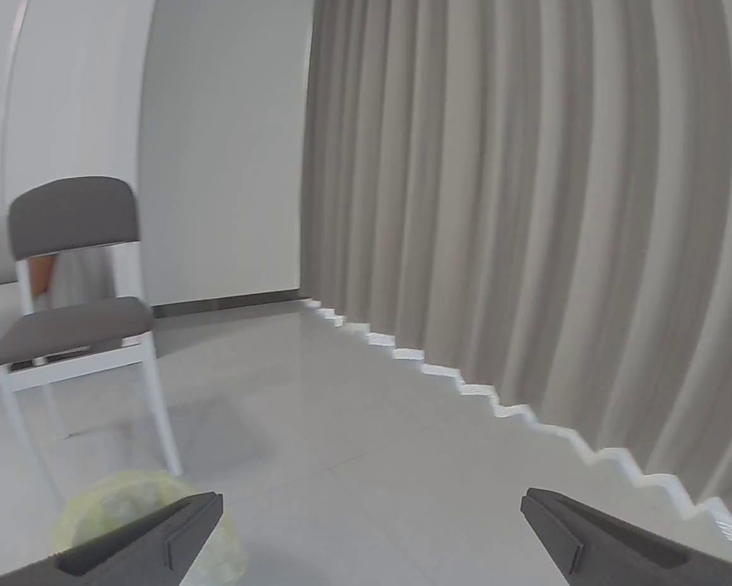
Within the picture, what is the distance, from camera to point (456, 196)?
1.177 m

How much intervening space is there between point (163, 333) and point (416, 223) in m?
1.654

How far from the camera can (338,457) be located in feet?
2.943

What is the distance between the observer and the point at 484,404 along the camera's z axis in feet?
3.867

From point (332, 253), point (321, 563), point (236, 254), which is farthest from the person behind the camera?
point (236, 254)

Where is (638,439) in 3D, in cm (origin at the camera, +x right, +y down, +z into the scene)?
(82.0, 41.1, 72.9)

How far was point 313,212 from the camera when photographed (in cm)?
190.2

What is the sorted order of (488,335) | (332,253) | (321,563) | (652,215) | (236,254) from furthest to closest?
(236,254) > (332,253) > (488,335) > (652,215) > (321,563)

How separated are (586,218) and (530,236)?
0.591 feet

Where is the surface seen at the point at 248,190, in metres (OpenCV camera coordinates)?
(-0.856, -0.763, 2.298)

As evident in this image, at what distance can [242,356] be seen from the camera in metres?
1.619

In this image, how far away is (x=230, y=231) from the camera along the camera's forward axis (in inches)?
88.86

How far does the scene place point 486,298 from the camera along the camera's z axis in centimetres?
110.1

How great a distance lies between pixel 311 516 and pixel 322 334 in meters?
1.353

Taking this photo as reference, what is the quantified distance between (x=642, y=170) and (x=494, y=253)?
1.718ft

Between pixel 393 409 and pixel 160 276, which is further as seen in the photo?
pixel 160 276

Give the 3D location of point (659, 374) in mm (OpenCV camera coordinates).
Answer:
(768, 187, 651)

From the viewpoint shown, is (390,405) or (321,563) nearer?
(321,563)

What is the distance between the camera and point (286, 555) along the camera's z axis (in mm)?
550

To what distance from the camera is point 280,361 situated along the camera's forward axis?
1571 mm

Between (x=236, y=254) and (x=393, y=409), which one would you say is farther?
(x=236, y=254)

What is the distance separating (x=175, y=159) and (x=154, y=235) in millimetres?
517

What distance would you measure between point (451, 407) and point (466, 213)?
737 mm
